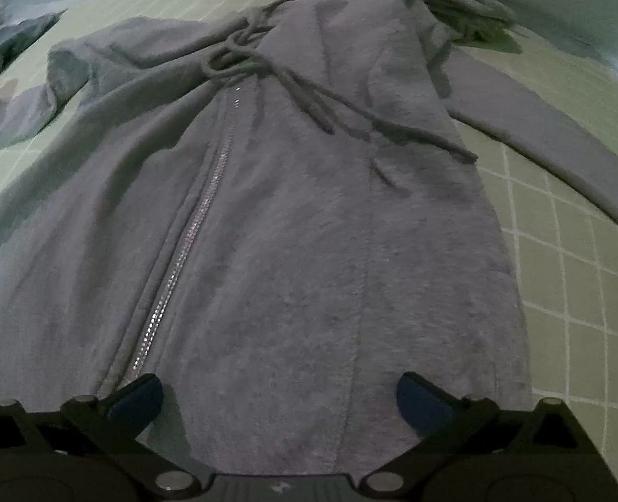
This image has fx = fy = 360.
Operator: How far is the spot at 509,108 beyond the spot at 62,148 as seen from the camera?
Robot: 44 millimeters
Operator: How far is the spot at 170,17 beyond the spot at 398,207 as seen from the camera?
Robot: 142 millimeters
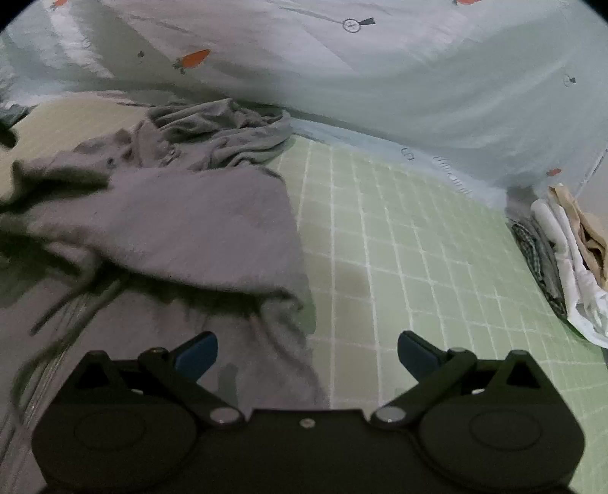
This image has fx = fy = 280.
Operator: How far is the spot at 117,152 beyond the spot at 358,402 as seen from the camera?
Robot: 92 millimeters
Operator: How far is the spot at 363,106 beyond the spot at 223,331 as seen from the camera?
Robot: 255 millimeters
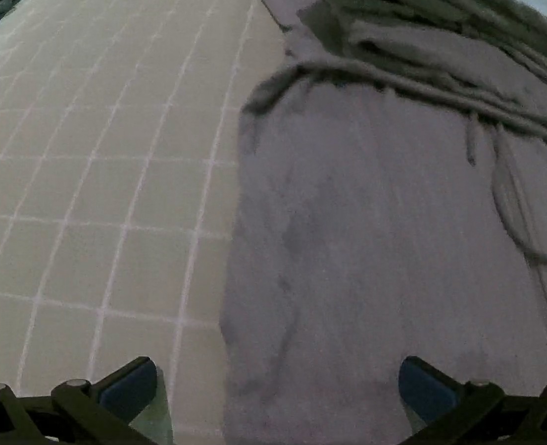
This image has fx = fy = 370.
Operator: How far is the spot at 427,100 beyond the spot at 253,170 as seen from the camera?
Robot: 42 millimeters
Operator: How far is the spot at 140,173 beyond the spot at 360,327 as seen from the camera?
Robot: 50 millimeters
